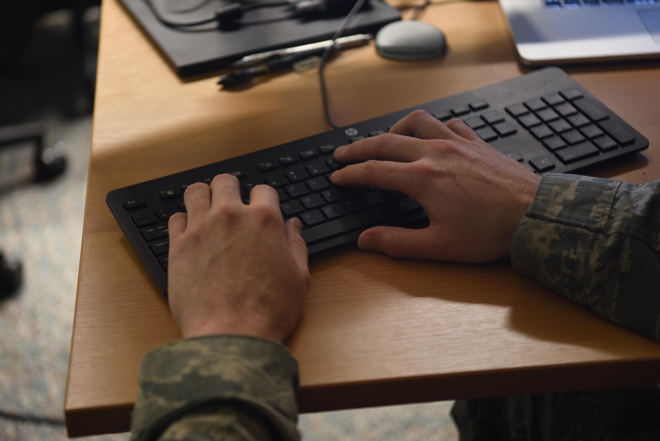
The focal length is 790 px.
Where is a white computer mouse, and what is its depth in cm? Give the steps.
Location: (410, 41)
Edge pixels: (375, 39), (445, 42)
Size in the image = √((445 - 375)² + (42 - 39)²) = 70 px
Real size ≈ 8.0 cm
Distance = focal length × real size / size in the image = 790 × 8.0 / 70 = 90.3 cm
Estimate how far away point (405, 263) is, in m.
0.661
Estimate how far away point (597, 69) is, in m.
0.875
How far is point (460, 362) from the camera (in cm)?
58.1
